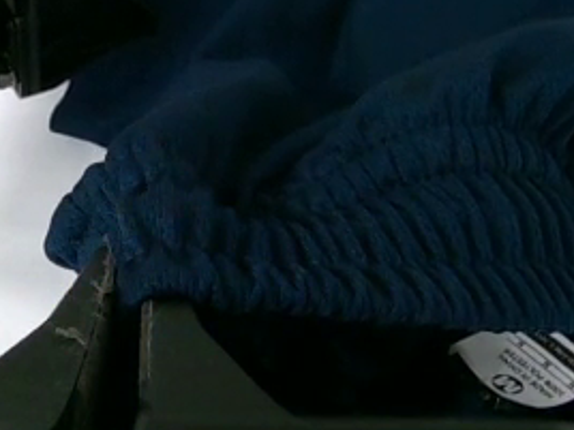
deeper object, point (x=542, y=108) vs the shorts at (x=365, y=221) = Point (x=542, y=108)
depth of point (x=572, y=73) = 0.22 metres
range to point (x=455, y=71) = 0.20 metres
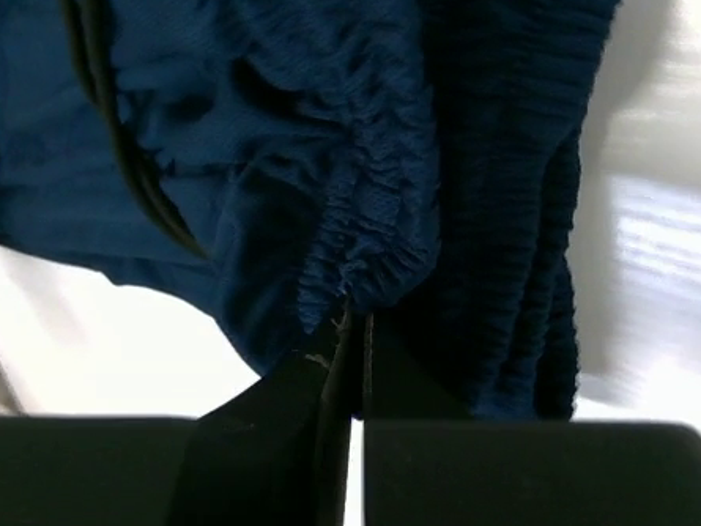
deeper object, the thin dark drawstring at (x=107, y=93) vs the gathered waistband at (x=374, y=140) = The thin dark drawstring
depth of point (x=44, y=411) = 0.69 metres
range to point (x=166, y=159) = 0.23 metres
